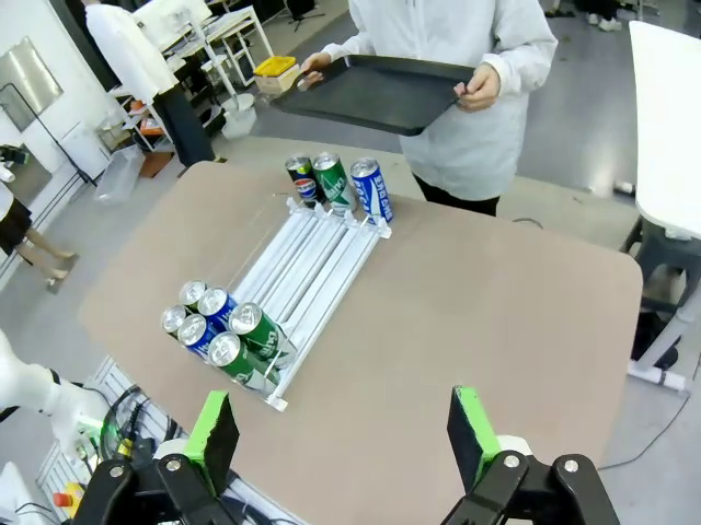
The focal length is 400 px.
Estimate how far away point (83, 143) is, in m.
3.134
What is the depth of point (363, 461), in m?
0.521
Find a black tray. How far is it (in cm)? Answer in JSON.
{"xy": [395, 95], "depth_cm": 73.9}
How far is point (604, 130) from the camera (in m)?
1.953
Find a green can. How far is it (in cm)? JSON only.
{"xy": [261, 334], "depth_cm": 54.5}
